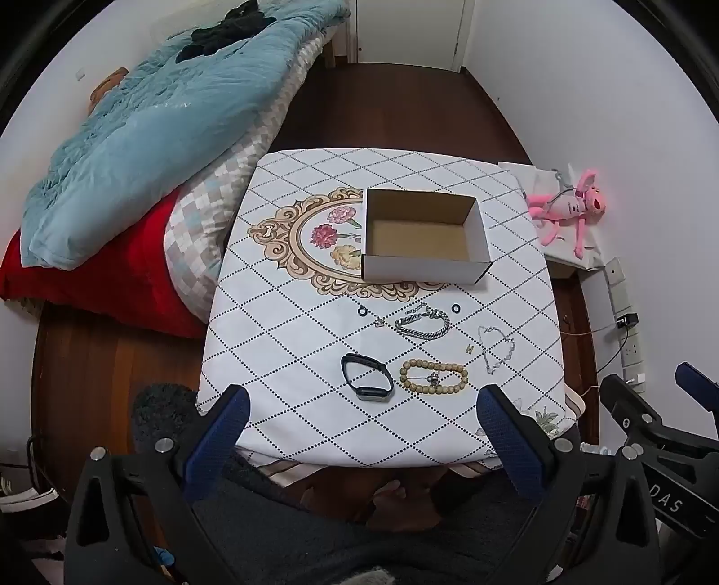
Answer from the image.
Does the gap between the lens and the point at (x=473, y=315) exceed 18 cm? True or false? True
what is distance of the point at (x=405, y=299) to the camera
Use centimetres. Maybe 39.8 cm.
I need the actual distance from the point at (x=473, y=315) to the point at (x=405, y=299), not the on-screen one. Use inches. It's about 4.2 in.
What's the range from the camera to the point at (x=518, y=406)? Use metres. Roughly 0.339 m from the viewpoint.
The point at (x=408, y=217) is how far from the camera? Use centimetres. About 43.8 cm.
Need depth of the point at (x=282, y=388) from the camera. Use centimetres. Estimated at 35.0 cm.
